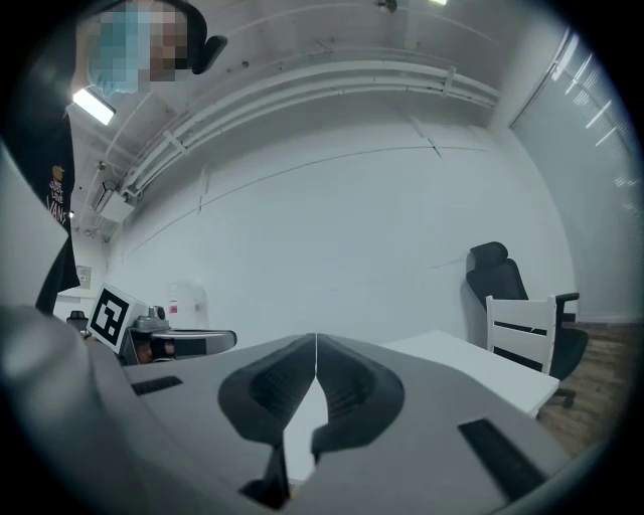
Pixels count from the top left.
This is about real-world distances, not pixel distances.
<question>How far off is the spot at (259, 145) from the spot at (246, 184)? No need to be exact. Answer in a sentence.</question>
<answer>That's roughly 56 centimeters.</answer>
<question>How far off is the spot at (449, 341) from the spot at (431, 264)? No need to be exact. Answer in a sentence.</question>
<answer>That's roughly 59 centimeters.</answer>
<question>How far off is the spot at (317, 161) from the spot at (276, 289)? No need to be exact. Answer in a sentence.</question>
<answer>That's roughly 112 centimeters.</answer>
<question>How far from the camera would you say the spot at (276, 289) is? No need to be exact. Answer in a sentence.</question>
<answer>I'd say 105 centimeters.</answer>
